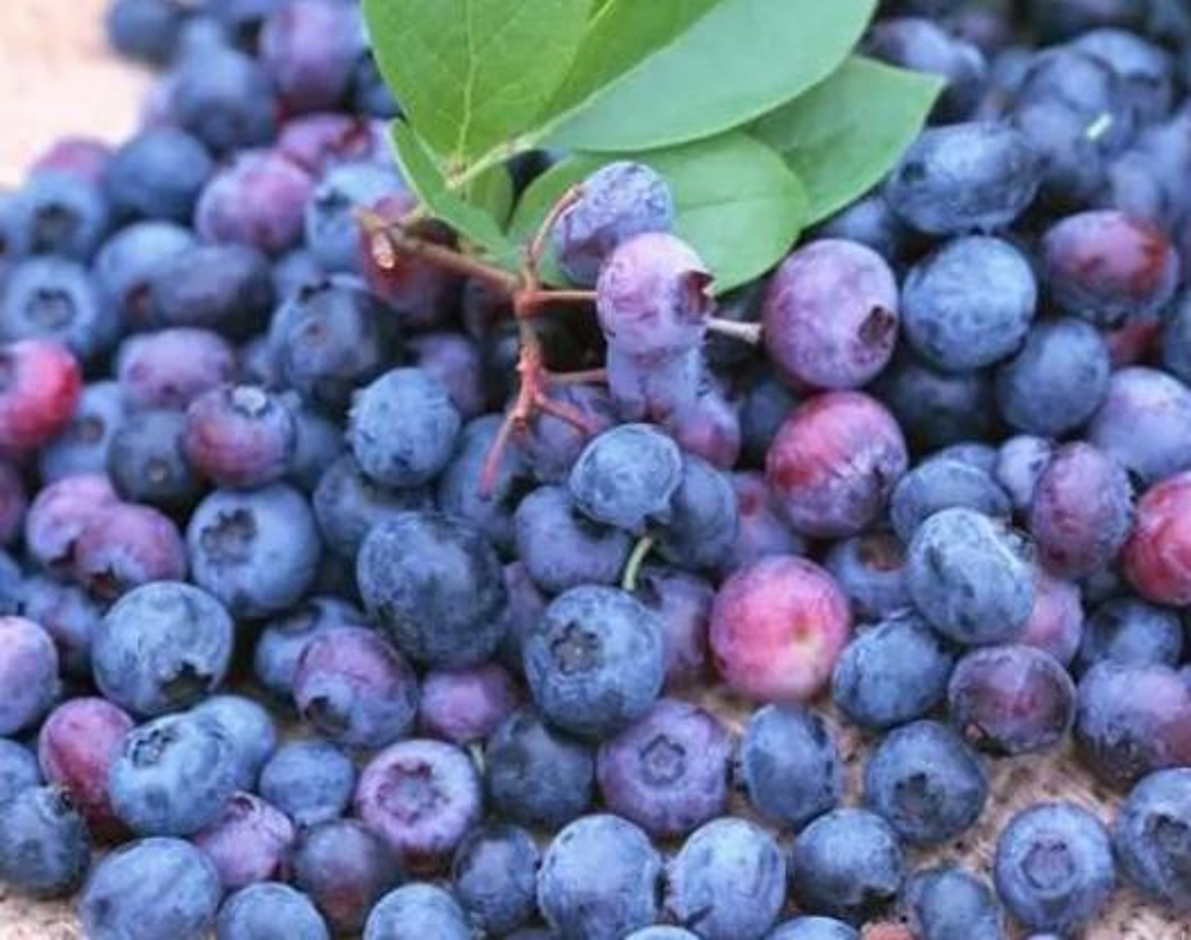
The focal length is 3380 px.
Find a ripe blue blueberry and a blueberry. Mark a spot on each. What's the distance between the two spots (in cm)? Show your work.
Ripe blue blueberry: at (594, 660), depth ≈ 31.1 cm
Blueberry: at (965, 180), depth ≈ 33.3 cm
Gap across the image ≈ 5.9 cm
Depth gap = 33.3 − 31.1 = 2.2 cm
Distance = √(gap across the image² + depth gap²) = √(5.9² + 2.2²) = 6.3 cm
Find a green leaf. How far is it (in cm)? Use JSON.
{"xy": [707, 202], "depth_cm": 33.6}
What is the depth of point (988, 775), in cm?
31.9
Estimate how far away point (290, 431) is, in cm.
33.2
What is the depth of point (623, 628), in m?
0.313
